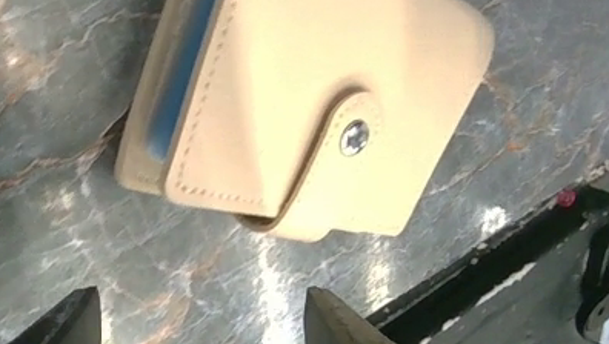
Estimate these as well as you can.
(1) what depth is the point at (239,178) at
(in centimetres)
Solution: 16.0 cm.
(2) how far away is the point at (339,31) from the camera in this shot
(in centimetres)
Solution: 16.7 cm.
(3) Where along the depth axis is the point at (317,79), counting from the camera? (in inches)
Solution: 6.6 in.
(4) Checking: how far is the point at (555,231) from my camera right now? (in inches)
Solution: 13.8 in.
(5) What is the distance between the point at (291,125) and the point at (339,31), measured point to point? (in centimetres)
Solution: 2.5 cm.
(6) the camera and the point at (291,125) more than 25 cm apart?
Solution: No.
